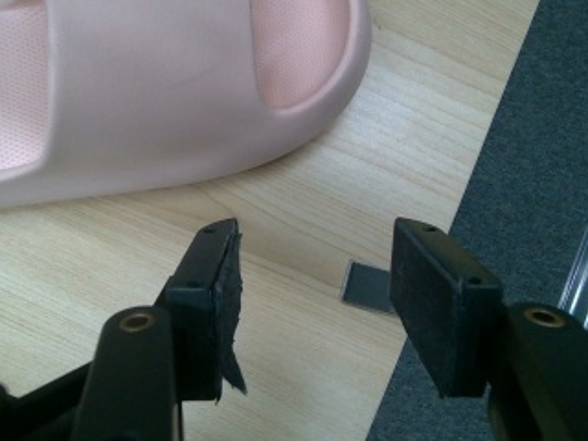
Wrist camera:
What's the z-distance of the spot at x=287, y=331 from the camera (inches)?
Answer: 7.7 in
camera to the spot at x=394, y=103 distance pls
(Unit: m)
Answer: 0.214 m
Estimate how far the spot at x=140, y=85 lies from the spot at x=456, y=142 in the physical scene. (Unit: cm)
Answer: 16.0 cm
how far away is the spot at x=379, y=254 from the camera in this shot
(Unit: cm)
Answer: 20.5 cm
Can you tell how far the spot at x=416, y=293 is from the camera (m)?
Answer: 0.090 m
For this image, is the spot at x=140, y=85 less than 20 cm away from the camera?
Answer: yes
